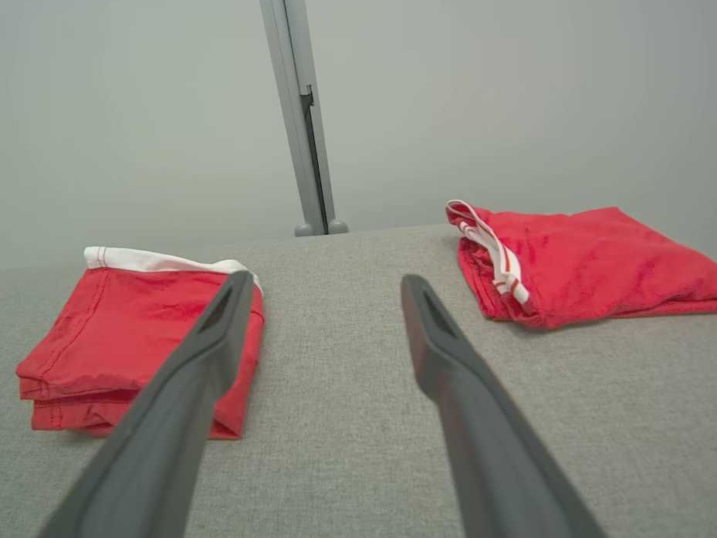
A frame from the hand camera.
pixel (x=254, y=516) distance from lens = 20.5 cm
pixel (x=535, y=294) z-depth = 29.0 cm
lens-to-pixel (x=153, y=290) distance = 31.1 cm
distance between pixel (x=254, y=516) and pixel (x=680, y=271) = 36.6 cm
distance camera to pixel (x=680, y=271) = 32.0 cm
